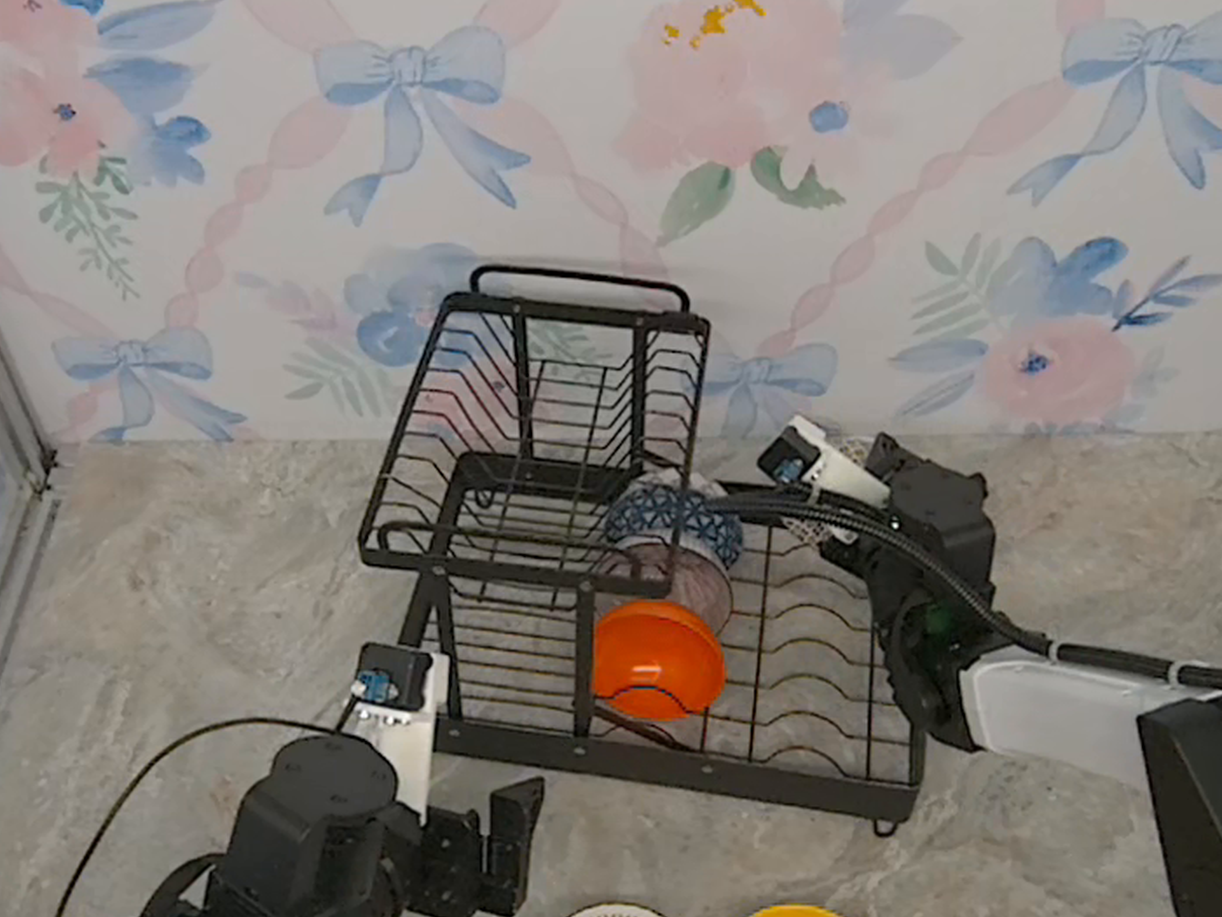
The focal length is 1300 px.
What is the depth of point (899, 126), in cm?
102.1
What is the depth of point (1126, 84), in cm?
99.1
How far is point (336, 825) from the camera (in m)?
0.556
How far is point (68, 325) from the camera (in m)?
1.156
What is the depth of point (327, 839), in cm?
55.8
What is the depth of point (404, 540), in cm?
83.1
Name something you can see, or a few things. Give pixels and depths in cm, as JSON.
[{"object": "blue triangle pattern bowl", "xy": [681, 505], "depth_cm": 111.2}]
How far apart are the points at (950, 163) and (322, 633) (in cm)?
63.8
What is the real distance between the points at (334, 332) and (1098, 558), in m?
0.709
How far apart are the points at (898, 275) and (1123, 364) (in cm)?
24.4
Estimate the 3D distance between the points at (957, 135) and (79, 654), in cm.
82.4
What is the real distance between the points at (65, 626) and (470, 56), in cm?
57.4
